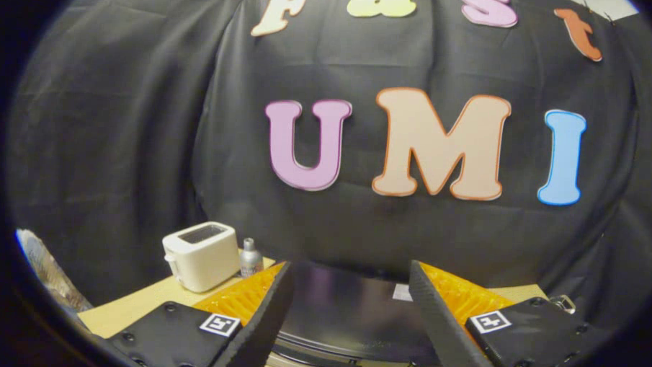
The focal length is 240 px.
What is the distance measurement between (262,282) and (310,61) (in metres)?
0.727

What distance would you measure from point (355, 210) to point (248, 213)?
1.272ft

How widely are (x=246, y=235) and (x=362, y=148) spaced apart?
547 mm

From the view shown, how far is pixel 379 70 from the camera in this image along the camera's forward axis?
22.36 inches

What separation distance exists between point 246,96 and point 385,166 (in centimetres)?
55.4

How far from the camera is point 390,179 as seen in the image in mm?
600

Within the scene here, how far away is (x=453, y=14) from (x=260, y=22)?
0.718 meters

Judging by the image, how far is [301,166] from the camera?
70.1cm

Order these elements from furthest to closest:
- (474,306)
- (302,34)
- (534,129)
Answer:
(302,34), (534,129), (474,306)

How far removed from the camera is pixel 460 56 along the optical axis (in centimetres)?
47.5

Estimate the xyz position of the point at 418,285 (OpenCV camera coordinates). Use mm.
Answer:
(52, 70, 119)

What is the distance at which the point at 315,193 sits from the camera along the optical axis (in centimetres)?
69.7

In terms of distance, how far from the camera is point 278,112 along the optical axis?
2.308ft

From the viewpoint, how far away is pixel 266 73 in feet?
2.354

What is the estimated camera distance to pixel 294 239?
2.470 ft

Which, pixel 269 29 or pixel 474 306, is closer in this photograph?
pixel 474 306

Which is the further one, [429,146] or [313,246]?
[313,246]

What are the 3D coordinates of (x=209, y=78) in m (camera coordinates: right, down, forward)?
(-0.487, -0.469, 0.779)

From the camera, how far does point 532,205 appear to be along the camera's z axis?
0.461 metres

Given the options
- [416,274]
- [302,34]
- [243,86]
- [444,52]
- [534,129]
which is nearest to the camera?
[416,274]

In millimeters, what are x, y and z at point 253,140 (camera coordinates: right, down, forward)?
(-246, -161, 752)

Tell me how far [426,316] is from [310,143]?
0.628 meters

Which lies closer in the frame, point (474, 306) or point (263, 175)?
point (474, 306)
